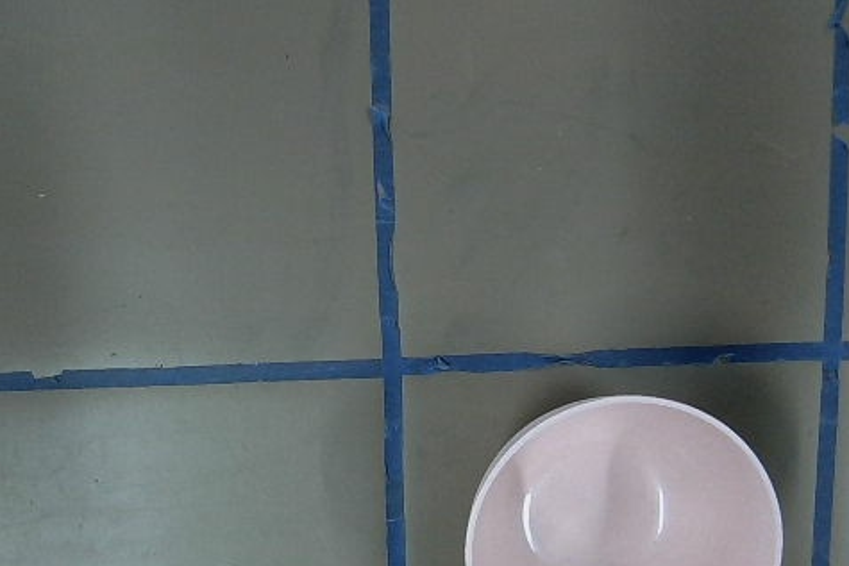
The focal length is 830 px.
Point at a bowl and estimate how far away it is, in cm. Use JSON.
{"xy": [624, 550], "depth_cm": 45.6}
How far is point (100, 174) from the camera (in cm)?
42.2
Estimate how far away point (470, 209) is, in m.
0.43
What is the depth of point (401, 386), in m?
0.44
